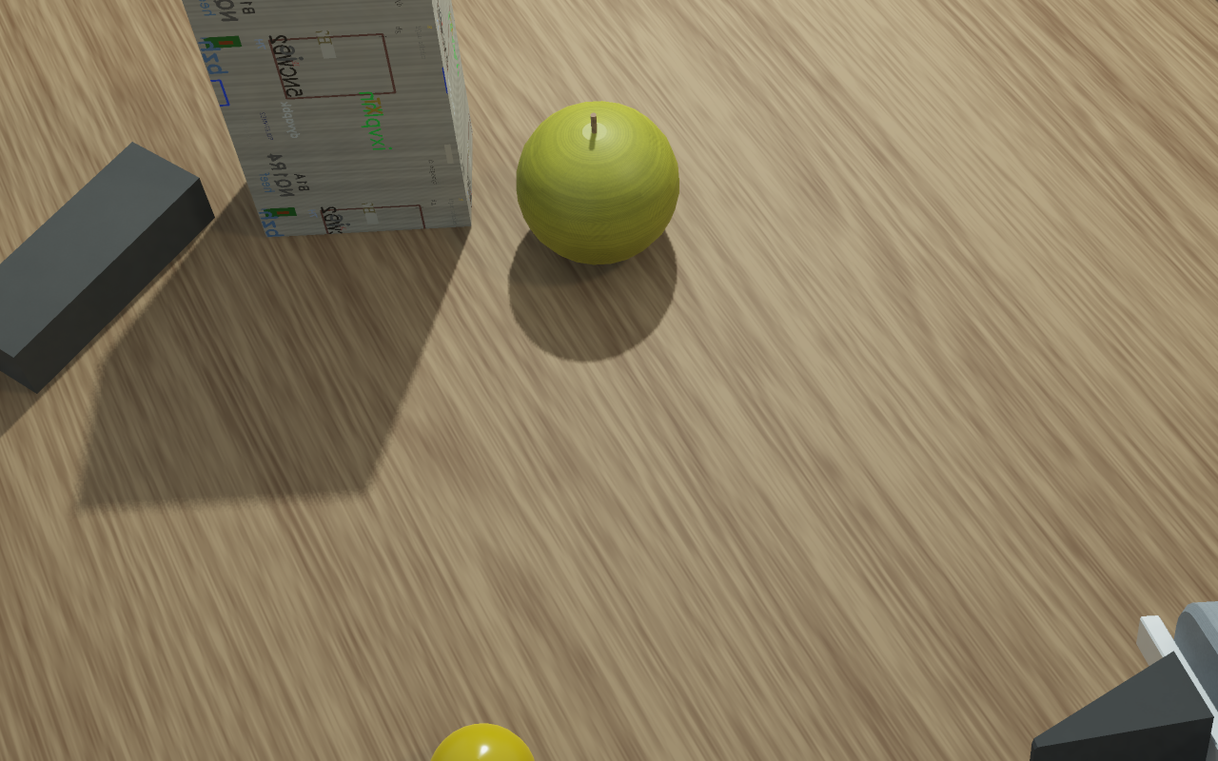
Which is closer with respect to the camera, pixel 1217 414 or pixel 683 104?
pixel 1217 414

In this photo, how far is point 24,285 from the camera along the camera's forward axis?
2.185ft

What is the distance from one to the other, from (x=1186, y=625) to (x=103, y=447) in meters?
0.442

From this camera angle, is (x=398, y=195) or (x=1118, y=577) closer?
(x=1118, y=577)

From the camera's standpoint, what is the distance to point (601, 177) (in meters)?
0.644

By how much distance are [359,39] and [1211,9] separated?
1.444 ft

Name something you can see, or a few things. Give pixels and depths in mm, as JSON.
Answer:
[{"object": "block", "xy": [93, 261], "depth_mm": 672}]

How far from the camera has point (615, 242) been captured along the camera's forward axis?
25.91 inches

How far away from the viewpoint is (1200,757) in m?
0.403

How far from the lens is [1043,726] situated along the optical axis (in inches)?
22.42

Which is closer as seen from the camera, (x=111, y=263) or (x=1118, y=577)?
(x=1118, y=577)

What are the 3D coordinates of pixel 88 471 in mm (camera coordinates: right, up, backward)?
(-221, -39, -646)

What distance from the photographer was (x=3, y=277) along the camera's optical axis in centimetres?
66.9

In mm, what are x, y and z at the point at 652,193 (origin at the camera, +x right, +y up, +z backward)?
(19, 80, -653)

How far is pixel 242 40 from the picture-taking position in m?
0.608

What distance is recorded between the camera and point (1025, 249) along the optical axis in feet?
2.272

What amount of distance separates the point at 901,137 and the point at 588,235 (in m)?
0.177

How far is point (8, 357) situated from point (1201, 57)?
0.580 metres
